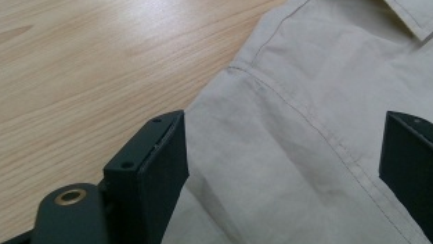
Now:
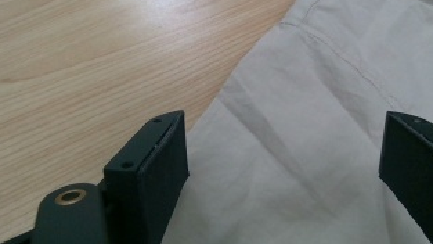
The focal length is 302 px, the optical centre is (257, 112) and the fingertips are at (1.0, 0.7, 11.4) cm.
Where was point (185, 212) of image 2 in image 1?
out of view
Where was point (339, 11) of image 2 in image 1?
[290, 52]
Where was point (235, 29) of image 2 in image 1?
[186, 72]
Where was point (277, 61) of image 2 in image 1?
[221, 112]
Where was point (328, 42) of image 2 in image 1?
[276, 88]
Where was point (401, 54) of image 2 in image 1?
[354, 95]
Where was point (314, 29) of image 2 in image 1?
[262, 74]
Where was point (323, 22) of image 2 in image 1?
[272, 65]
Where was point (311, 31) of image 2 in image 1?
[259, 76]
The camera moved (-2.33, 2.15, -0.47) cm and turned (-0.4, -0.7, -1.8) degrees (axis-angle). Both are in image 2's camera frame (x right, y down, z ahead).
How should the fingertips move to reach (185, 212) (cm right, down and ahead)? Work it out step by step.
In image 1: out of view, so can't triangulate
Depth by eye ≈ 11.1 cm
Right of the camera = (x − centre x) × depth ÷ focal length = (185 − 257) × 11.1 ÷ 302 = -2.6 cm
Down from the camera = (y − centre y) × depth ÷ focal length = (212 − 112) × 11.1 ÷ 302 = 3.7 cm
From the fingertips = (right, down, depth) − fingertips = (-2.6, 3.7, 11.1) − (1.0, 0.7, 11.4) = (-3.6, 3.0, -0.3) cm
Is that point where the fingertips would close? no
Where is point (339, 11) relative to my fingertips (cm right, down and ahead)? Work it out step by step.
In image 1: (290, 52)
Lens distortion: small
Without the rotation = (290, 52) rotated by (0.4, 0.7, 1.8) degrees = (296, 51)
Parallax in x = 296 − 339 = -43 px
Pixels from centre = 296 − 257 = 39 px
Depth = (focal length × move right − pixels from centre × move ahead) ÷ parallax = (302 × (-2.33) − 39 × (-0.47)) ÷ (-43) = (-703.66 − (-18.33)) ÷ (-43) = -685.33 ÷ (-43) = 15.9 cm
Right of the camera = (x − centre x) × depth ÷ focal length = (339 − 257) × 15.9 ÷ 302 = 4.3 cm
Down from the camera = (y − centre y) × depth ÷ focal length = (11 − 112) × 15.9 ÷ 302 = -5.3 cm
From the fingertips = (right, down, depth) − fingertips = (4.3, -5.3, 15.9) − (1.0, 0.7, 11.4) = (3.3, -6.0, 4.5) cm
Is that point where the fingertips would close? no
